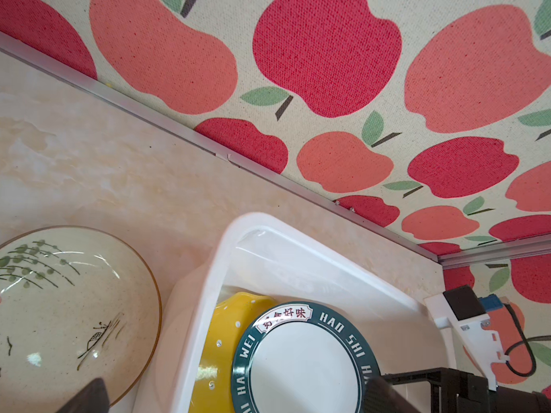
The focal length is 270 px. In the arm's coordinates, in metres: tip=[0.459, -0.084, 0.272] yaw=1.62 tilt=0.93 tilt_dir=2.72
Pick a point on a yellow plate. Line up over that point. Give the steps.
Yellow plate: pixel (212, 376)
Going straight down, the gripper lands at: (121, 351)
Error right in the picture ≈ 0.090 m
Error up in the picture ≈ -0.023 m
Picture right, in the arm's axes = (cos(yaw), sin(yaw)) = (cos(1.62), sin(1.62)) = (-0.049, 0.999)
Picture up, in the arm's axes = (-sin(yaw), cos(yaw)) = (-0.999, -0.049)
Move = error right · picture right + error up · picture up = 0.090 · (-0.049, 0.999) + (-0.023) · (-0.999, -0.049) = (0.019, 0.091) m
New position = tip + move = (0.459, -0.084) + (0.019, 0.091) = (0.478, 0.007) m
Distance to move = √(0.019² + 0.091²) = 0.093 m
Lined up before moving (within 0.02 m)? 0.093 ≥ 0.02, so no
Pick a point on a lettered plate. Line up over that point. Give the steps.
Lettered plate: pixel (303, 384)
Going straight down, the gripper lands at: (121, 351)
Error right in the picture ≈ 0.175 m
Error up in the picture ≈ -0.032 m
Picture right, in the arm's axes = (cos(yaw), sin(yaw)) = (cos(1.62), sin(1.62)) = (-0.049, 0.999)
Picture up, in the arm's axes = (-sin(yaw), cos(yaw)) = (-0.999, -0.049)
Move = error right · picture right + error up · picture up = 0.175 · (-0.049, 0.999) + (-0.032) · (-0.999, -0.049) = (0.023, 0.176) m
New position = tip + move = (0.459, -0.084) + (0.023, 0.176) = (0.482, 0.092) m
Distance to move = √(0.023² + 0.176²) = 0.177 m
Lined up before moving (within 0.02 m)? 0.177 ≥ 0.02, so no
